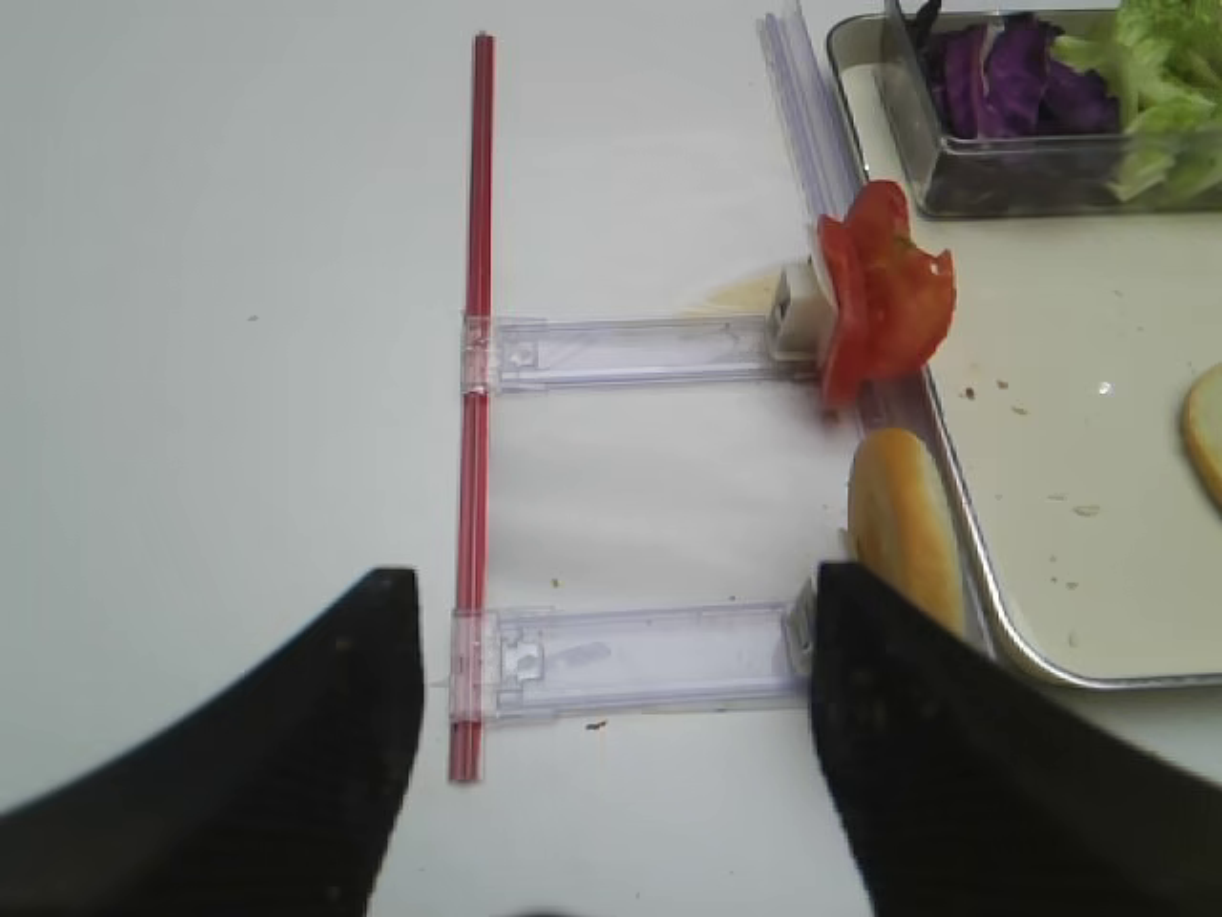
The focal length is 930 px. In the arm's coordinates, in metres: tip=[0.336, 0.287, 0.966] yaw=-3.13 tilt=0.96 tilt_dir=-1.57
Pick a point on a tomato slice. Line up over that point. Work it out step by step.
Tomato slice: pixel (846, 362)
Where the gripper would land: (599, 873)
Error right in the picture ≈ 0.094 m
Error up in the picture ≈ 0.171 m
Picture right, in the arm's axes = (cos(yaw), sin(yaw)) = (cos(-3.13), sin(-3.13)) = (-1.000, -0.012)
Picture up, in the arm's axes = (-sin(yaw), cos(yaw)) = (0.012, -1.000)
Move = error right * picture right + error up * picture up = 0.094 * (-1.000, -0.012) + 0.171 * (0.012, -1.000) = (-0.092, -0.172) m
New position = tip + move = (0.336, 0.287) + (-0.092, -0.172) = (0.244, 0.115) m
Distance to move = sqrt((-0.092)^2 + (-0.172)^2) = 0.195 m
Lined up to begin with (within 0.02 m)? 0.195 >= 0.02, so no
